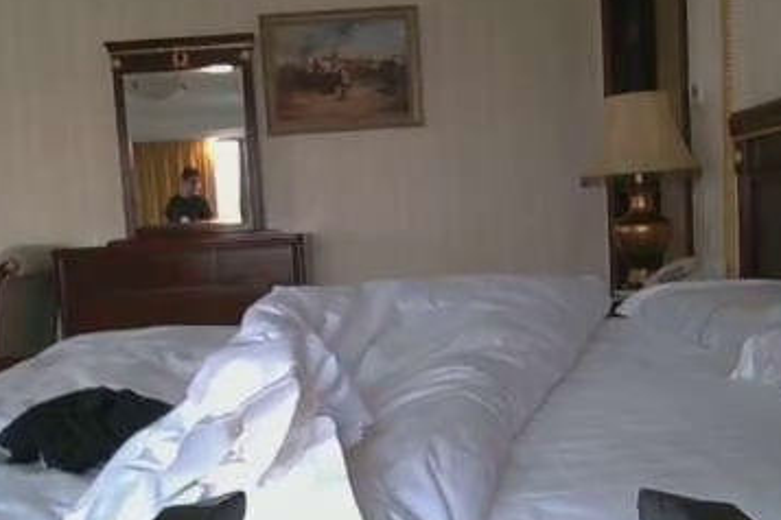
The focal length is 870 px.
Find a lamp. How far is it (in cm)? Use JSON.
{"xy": [644, 145], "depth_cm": 309.0}
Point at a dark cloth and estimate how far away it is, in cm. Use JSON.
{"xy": [71, 431], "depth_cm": 116.0}
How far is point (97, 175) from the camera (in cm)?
443.7
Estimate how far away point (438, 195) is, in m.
4.495
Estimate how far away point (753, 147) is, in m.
2.641
